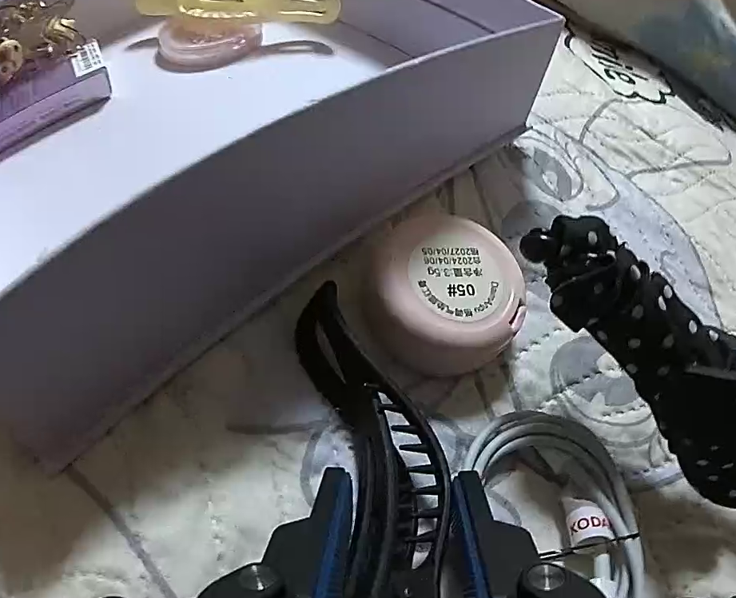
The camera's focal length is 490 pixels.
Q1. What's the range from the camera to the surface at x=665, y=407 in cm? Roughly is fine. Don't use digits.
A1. Ten centimetres

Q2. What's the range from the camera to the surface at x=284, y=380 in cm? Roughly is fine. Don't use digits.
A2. Thirteen centimetres

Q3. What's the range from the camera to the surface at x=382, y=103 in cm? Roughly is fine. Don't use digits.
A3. Twelve centimetres

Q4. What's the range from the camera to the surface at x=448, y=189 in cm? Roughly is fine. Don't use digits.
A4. Eighteen centimetres

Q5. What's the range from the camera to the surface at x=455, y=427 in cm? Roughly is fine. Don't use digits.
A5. Fourteen centimetres

